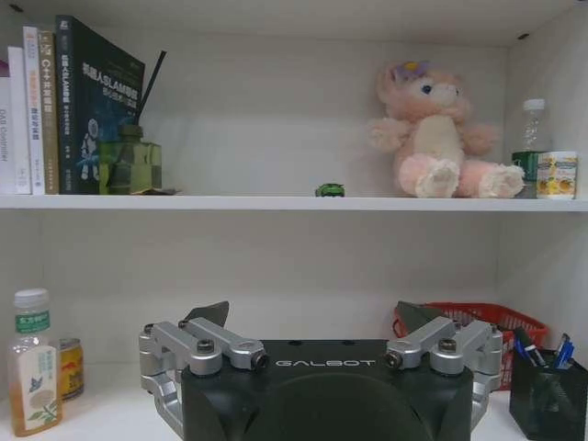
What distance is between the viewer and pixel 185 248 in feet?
2.418

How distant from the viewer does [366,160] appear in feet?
2.487

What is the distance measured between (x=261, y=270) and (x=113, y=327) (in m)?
0.323

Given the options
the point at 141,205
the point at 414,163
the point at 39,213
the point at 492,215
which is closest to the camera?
the point at 141,205

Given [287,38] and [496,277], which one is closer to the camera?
[287,38]

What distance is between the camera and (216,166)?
73.2 centimetres

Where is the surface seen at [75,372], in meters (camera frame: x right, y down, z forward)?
(-0.371, 0.247, 0.609)

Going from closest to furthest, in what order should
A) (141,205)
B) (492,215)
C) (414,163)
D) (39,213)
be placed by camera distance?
(141,205) < (414,163) < (39,213) < (492,215)

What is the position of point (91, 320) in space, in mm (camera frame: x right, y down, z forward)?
(-414, 191, 732)

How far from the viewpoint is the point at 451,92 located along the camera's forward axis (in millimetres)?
646

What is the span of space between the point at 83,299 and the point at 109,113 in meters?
0.375

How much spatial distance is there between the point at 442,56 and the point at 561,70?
21.8cm

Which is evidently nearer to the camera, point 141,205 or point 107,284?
point 141,205

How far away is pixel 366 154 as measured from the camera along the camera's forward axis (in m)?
0.757

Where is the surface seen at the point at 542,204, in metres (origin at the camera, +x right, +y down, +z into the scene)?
(0.376, -0.034, 0.546)

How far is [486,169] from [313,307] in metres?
0.423

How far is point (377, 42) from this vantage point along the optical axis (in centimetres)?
73.9

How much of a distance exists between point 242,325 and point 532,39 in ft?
2.667

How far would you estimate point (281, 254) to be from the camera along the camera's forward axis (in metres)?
0.757

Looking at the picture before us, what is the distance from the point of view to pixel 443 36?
71.2 cm

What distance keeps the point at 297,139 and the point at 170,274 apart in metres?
0.378

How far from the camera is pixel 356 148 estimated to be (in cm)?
75.4

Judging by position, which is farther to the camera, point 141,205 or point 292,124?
point 292,124
